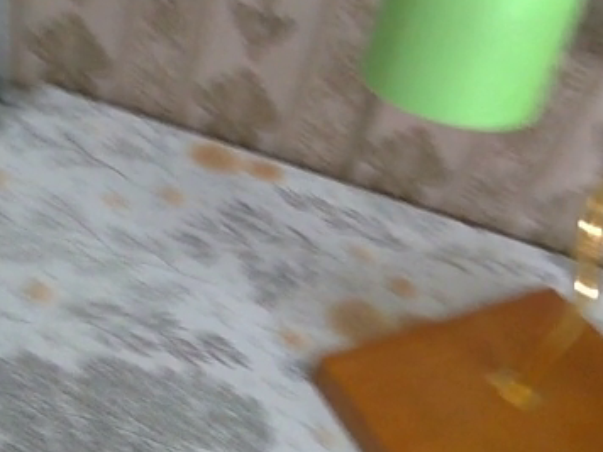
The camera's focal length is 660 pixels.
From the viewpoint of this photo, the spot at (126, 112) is 53.0 cm away.
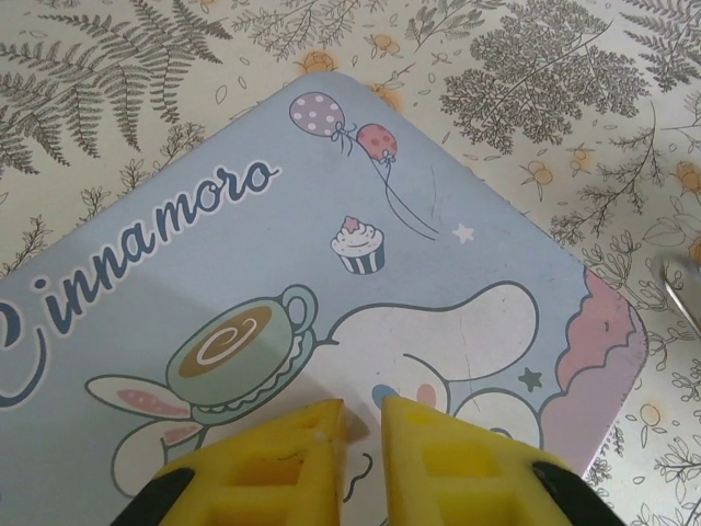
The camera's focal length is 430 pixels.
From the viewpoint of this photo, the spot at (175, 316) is 9.6 cm away.
